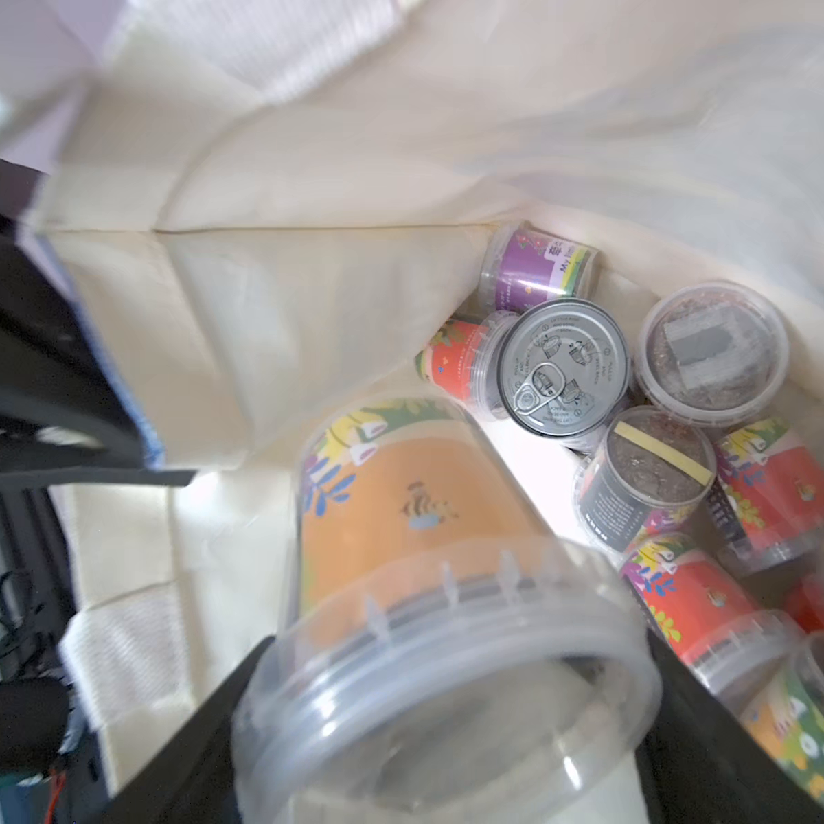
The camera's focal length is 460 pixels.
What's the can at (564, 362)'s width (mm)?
76 millimeters.
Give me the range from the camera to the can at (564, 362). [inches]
10.4 inches.
